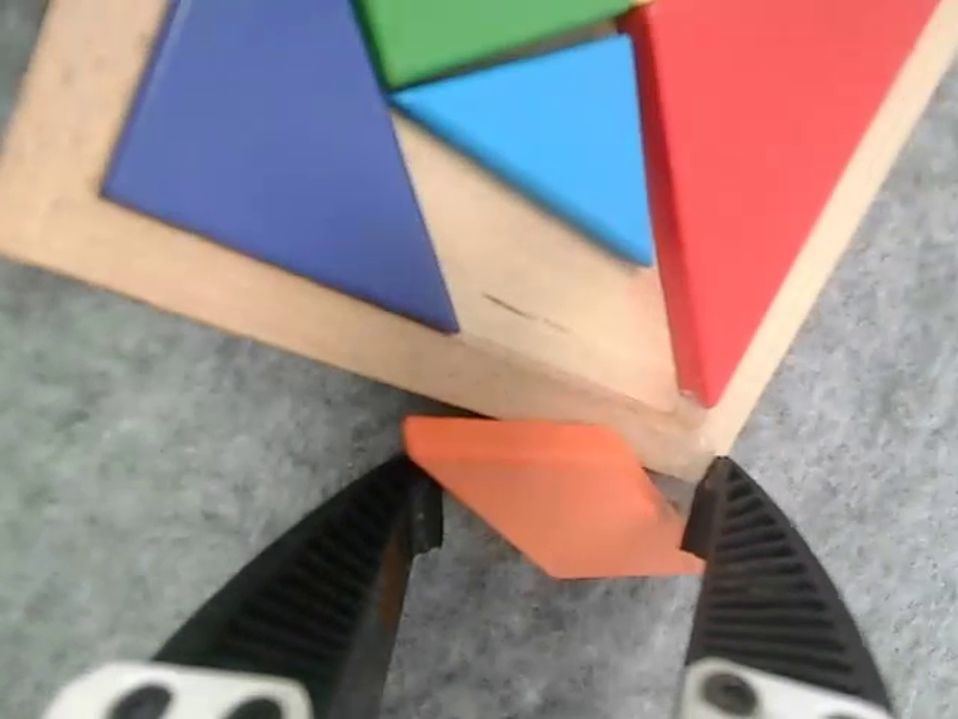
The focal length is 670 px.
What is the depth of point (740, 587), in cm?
8.9
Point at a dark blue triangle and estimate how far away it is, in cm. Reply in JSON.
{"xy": [258, 146], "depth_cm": 8.0}
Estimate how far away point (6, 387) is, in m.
0.087
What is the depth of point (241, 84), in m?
0.078
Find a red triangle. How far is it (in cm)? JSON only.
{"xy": [764, 93], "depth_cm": 10.5}
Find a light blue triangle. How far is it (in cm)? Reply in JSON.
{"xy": [550, 123], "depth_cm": 9.4}
